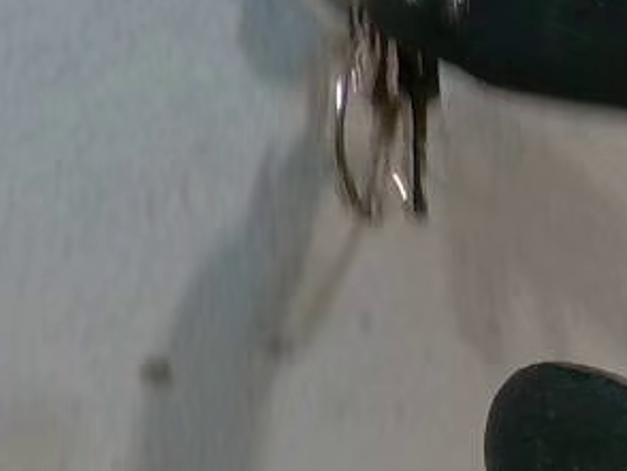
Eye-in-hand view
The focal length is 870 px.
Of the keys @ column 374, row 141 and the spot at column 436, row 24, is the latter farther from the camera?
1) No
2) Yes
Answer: 1
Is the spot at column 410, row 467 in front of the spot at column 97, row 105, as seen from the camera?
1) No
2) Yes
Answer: 1
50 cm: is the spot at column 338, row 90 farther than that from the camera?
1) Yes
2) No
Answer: 2
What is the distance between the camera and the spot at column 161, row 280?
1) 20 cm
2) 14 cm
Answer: 1
